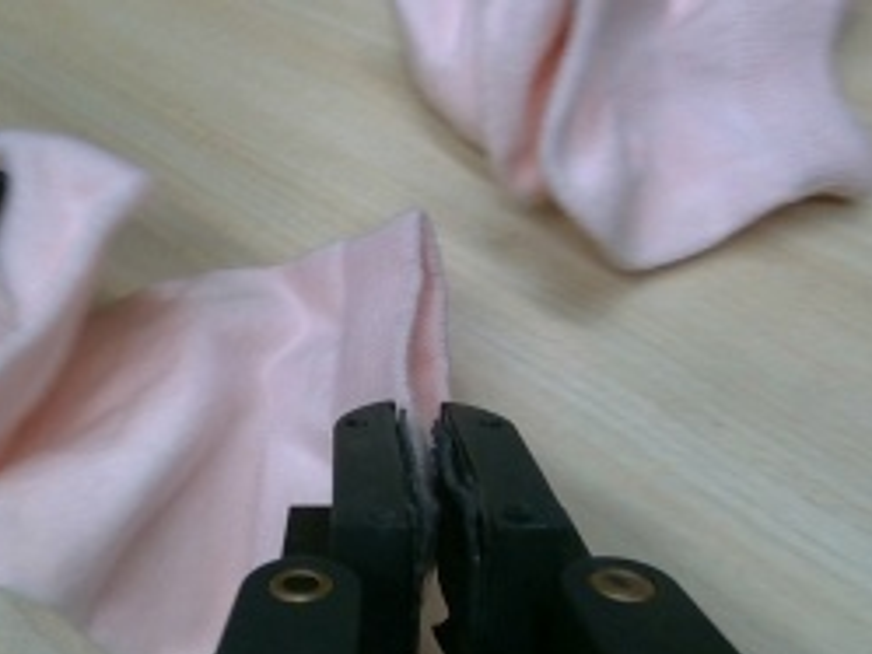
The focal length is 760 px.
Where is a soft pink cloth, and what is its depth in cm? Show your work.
Position in the image: (649, 113)
Edge pixels: (464, 134), (863, 134)
Apparent span = 863 - 464 = 399 px
True span ≈ 7.6 cm
Depth = focal length × true span / apparent span = 760 × 7.6 / 399 = 14.5 cm
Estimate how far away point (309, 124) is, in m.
0.18
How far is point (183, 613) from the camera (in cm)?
10.7
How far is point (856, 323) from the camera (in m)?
0.14
